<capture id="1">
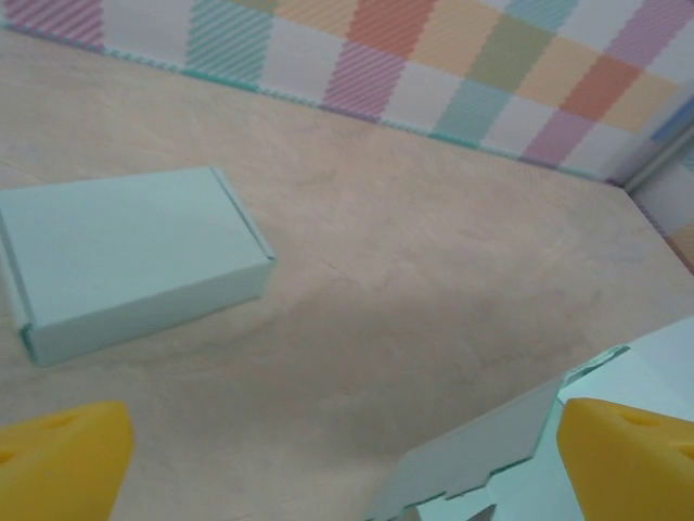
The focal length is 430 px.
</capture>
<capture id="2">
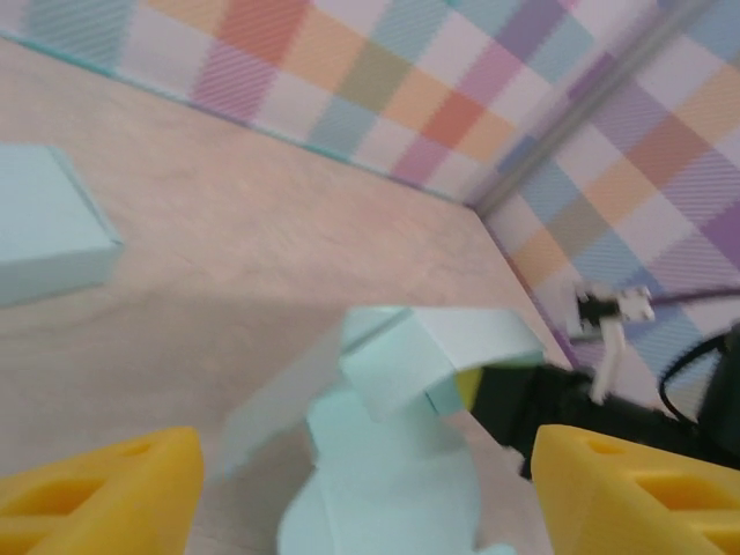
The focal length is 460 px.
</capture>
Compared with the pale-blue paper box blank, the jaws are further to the right in the image.
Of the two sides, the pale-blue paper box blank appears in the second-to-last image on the left.
